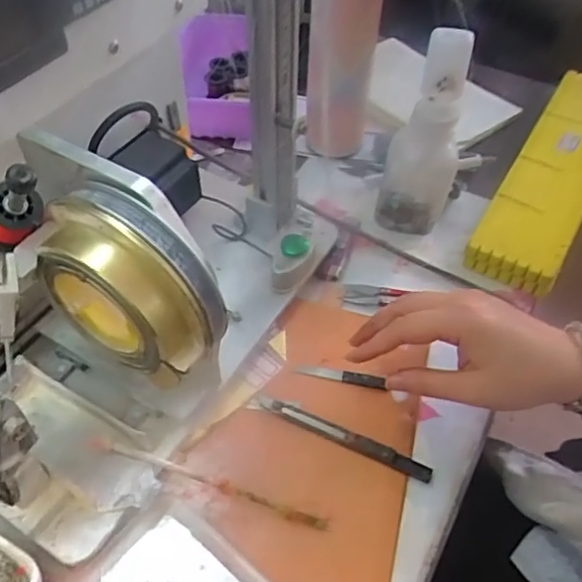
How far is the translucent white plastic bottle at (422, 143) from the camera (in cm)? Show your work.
Edge pixels: (473, 32), (398, 232)
Real span across the view ≈ 19.3 cm
Apparent span = √((473 - 398)² + (232 - 32)²) = 214 px
Focal length ≈ 590 px
Distance from the camera = focal length × real span / apparent span = 590 × 19.3 / 214 = 53.2 cm
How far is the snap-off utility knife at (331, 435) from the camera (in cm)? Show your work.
Edge pixels: (256, 396), (431, 477)
Real span across the view ≈ 14.4 cm
Apparent span = √((431 - 256)² + (477 - 396)²) = 193 px
Distance from the camera = focal length × real span / apparent span = 590 × 14.4 / 193 = 44.0 cm
